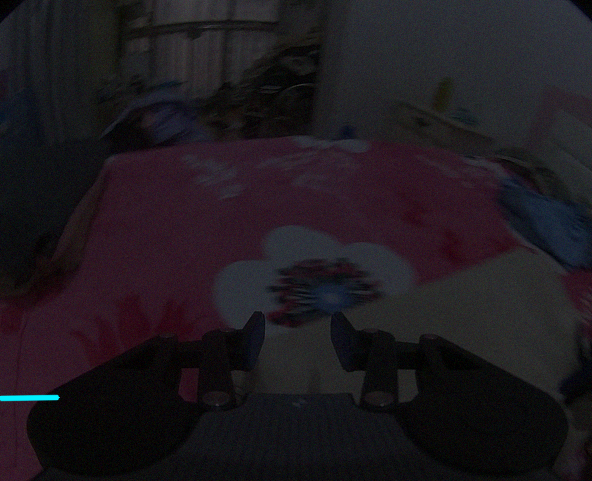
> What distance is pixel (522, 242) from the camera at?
Around 447 mm.
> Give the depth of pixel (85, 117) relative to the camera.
I'd say 1196 mm.
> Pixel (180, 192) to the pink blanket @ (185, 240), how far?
Somewhere around 123 mm.
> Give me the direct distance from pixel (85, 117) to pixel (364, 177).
roughly 1793 mm
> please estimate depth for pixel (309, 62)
Estimated at 1508 mm.
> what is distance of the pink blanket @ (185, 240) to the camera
About 315 mm from the camera.
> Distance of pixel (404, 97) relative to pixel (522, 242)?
Around 1379 mm.
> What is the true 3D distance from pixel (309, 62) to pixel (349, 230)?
Approximately 1654 mm.
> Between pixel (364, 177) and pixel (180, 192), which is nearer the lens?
Going with pixel (180, 192).
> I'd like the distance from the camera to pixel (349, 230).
Roughly 378 mm.
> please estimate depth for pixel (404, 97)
Looks like 1443 mm.
